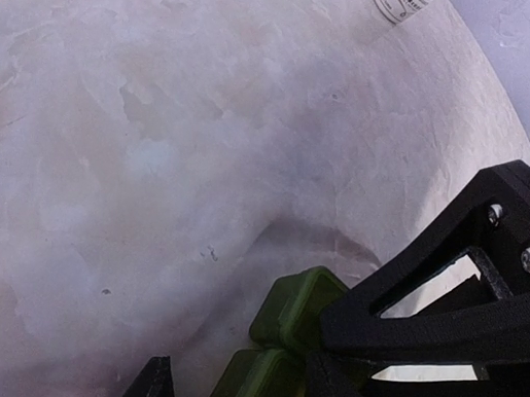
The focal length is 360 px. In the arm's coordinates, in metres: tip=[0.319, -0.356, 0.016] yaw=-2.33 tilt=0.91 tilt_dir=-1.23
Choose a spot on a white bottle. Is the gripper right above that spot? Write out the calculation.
White bottle: pixel (400, 0)
Where the gripper would land: (238, 371)
Offset right in the image ≈ 0.152 m
Offset up in the image ≈ 0.232 m
Image right, in the arm's axes = (cos(yaw), sin(yaw)) = (cos(-2.33), sin(-2.33)) = (-0.688, -0.725)
Image up, in the arm's axes = (-sin(yaw), cos(yaw)) = (0.725, -0.688)
Move = offset right × image right + offset up × image up = 0.152 × (-0.688, -0.725) + 0.232 × (0.725, -0.688) = (0.064, -0.270) m
New position = tip + move = (0.319, -0.356) + (0.064, -0.270) = (0.383, -0.626) m
Length of the move = √(0.064² + (-0.270)²) = 0.277 m
Lined up (within 0.02 m)? 0.277 ≥ 0.02, so no
